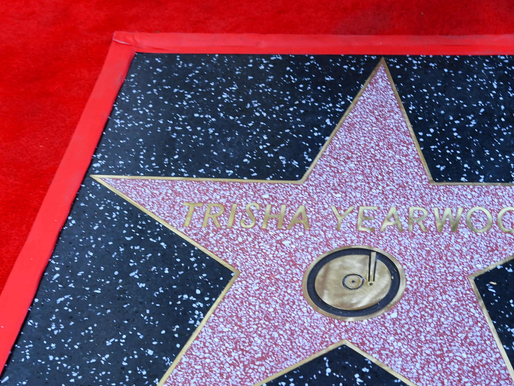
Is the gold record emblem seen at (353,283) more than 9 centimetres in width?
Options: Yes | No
Yes

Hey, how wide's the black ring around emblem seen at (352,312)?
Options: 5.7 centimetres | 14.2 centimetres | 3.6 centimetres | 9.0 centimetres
14.2 centimetres

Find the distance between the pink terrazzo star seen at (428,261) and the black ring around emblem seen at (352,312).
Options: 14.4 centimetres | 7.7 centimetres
14.4 centimetres

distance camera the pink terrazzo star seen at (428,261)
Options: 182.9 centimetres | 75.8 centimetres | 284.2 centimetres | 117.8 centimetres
117.8 centimetres

